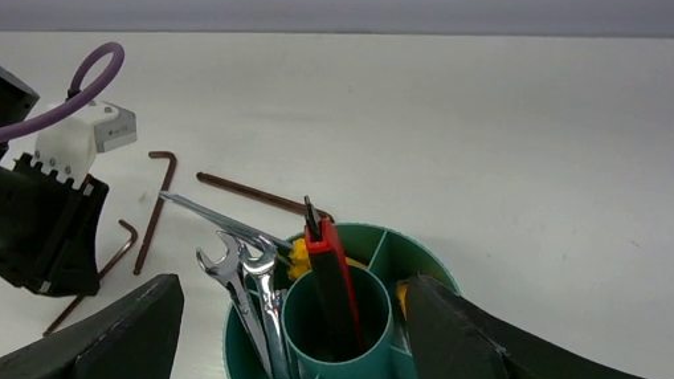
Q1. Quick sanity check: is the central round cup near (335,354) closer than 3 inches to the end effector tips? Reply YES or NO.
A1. NO

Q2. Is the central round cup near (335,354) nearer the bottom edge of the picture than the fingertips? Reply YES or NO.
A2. YES

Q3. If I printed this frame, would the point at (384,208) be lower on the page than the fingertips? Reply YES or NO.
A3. NO

